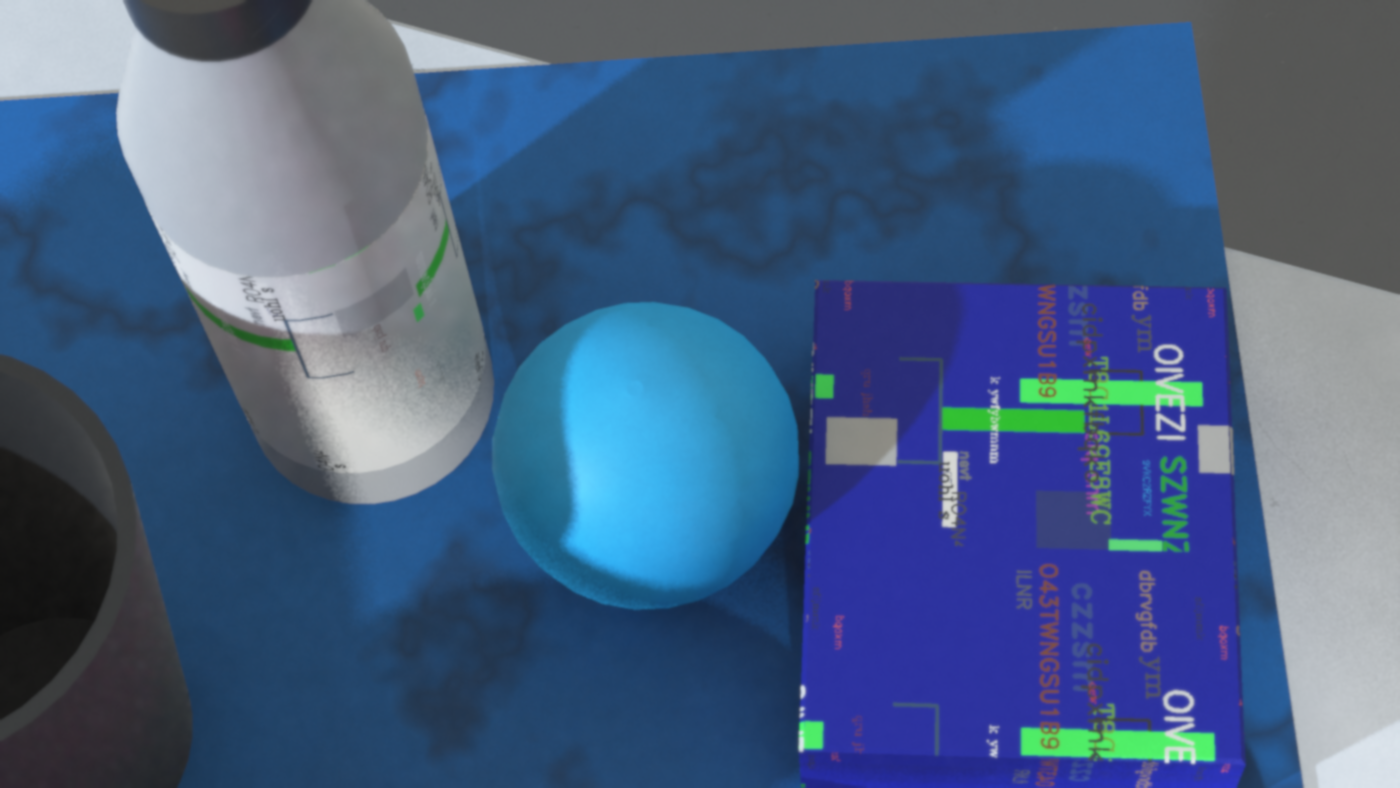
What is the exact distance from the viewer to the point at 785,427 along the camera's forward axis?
1.624 ft

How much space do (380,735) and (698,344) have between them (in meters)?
0.098

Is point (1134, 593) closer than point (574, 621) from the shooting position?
Yes

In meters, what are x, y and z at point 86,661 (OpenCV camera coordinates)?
(-0.095, 0.042, 0.426)

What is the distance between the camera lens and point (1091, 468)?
50.2 cm

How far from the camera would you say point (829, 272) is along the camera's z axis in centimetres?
55.3

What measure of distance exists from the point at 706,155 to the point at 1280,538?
0.141 m

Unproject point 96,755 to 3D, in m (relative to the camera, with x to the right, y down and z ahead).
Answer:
(-0.101, 0.060, 0.457)

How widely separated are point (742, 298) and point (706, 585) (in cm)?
7.9

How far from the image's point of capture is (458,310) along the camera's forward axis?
0.501m

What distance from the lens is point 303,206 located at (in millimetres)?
436

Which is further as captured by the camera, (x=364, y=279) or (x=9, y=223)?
(x=9, y=223)

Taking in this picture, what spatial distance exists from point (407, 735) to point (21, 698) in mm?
74

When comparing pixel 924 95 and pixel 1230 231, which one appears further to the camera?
pixel 1230 231

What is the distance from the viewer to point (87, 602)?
0.517 meters

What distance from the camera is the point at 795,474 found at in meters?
0.501

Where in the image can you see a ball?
[645, 455]

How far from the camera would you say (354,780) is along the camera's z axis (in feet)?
1.678
